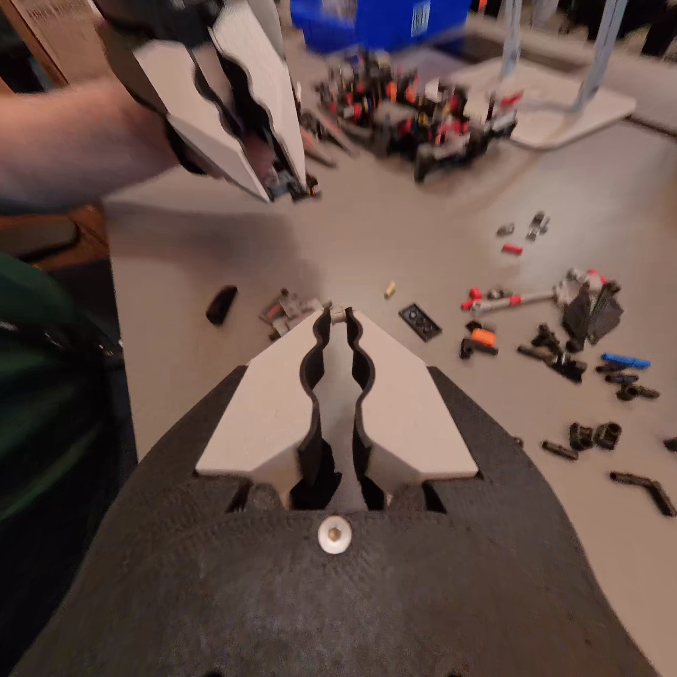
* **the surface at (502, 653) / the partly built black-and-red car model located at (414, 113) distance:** 37.6cm
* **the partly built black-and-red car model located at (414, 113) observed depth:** 29.1cm
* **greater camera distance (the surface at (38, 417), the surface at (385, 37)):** The surface at (385, 37)
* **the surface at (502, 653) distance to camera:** 3.8cm
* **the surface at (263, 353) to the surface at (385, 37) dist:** 66.7cm
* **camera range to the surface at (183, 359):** 21.9cm
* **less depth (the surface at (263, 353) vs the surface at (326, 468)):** The surface at (263, 353)
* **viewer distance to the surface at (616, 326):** 19.9cm
